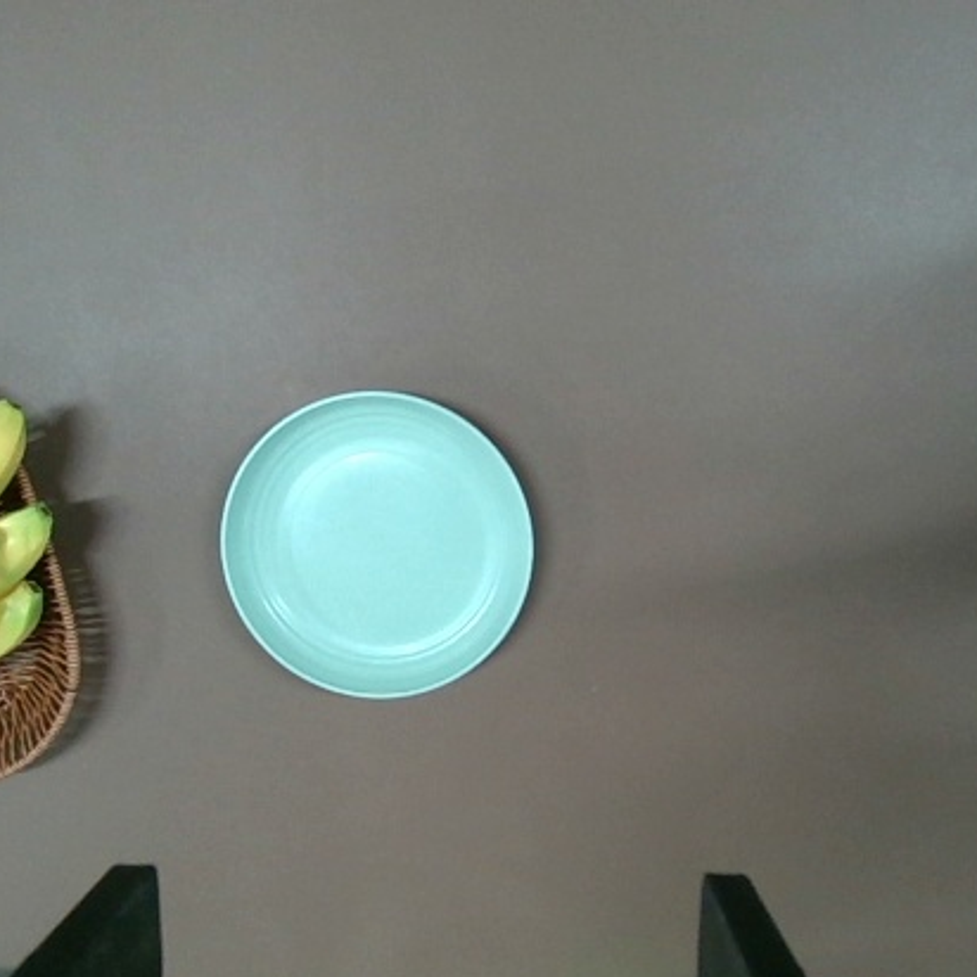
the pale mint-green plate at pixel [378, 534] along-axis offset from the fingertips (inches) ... 17
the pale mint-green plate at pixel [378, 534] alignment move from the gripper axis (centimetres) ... left: 6, up: 5
